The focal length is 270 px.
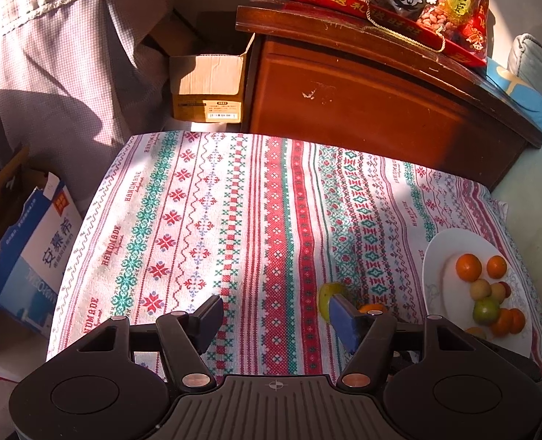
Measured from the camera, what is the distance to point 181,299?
19.7cm

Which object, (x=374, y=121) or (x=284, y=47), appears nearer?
(x=284, y=47)

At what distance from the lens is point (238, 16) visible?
0.225 m

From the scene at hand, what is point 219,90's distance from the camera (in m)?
0.418

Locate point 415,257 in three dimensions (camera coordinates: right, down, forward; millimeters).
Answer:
(156, 39, 264)

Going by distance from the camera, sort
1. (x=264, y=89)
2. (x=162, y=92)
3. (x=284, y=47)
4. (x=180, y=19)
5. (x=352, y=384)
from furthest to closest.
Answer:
(x=180, y=19)
(x=162, y=92)
(x=264, y=89)
(x=284, y=47)
(x=352, y=384)

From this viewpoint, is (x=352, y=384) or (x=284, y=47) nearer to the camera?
(x=352, y=384)

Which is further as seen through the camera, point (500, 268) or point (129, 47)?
point (129, 47)

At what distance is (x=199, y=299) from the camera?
7.76 inches

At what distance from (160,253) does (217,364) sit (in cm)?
10.4

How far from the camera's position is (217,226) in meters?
0.248

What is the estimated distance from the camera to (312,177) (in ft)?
1.008

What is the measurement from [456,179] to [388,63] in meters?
0.225

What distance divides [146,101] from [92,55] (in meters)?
0.145

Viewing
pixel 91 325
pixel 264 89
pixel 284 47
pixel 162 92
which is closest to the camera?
pixel 91 325

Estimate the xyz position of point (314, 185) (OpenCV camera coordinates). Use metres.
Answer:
(0.049, -0.039, 0.301)

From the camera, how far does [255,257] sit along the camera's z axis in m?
0.228

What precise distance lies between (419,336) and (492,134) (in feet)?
1.292

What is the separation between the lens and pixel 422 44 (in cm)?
38.4

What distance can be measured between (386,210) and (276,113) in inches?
7.00

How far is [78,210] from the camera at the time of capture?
1.448 feet

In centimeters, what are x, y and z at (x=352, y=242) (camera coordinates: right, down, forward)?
(7.8, 2.1, 25.6)

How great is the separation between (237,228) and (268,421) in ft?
0.693
